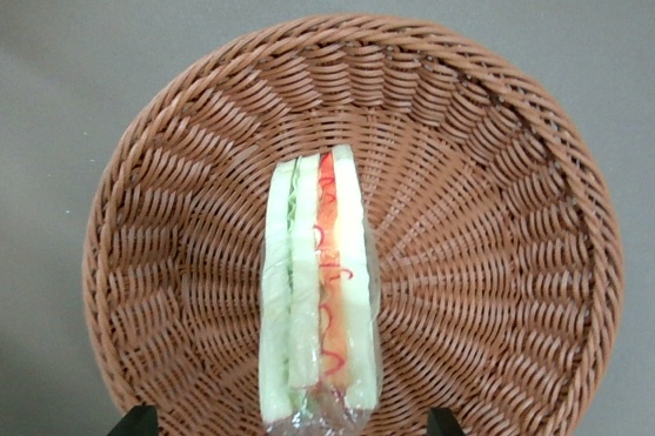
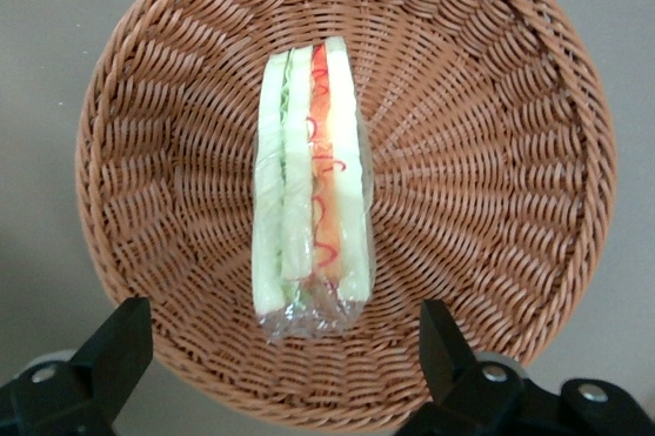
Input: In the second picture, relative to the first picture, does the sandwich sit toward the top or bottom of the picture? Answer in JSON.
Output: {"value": "top"}
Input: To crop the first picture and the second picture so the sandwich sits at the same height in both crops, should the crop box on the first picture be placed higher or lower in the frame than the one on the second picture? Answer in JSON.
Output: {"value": "lower"}
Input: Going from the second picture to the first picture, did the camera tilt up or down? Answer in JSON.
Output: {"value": "up"}
